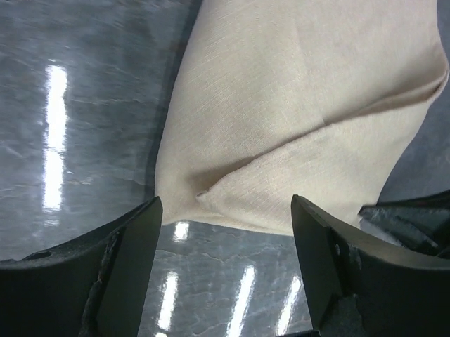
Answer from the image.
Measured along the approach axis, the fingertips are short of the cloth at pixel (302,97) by 11 cm.
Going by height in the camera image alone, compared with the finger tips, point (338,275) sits lower.
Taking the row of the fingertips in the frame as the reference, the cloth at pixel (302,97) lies above it.
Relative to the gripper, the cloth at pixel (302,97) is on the right.
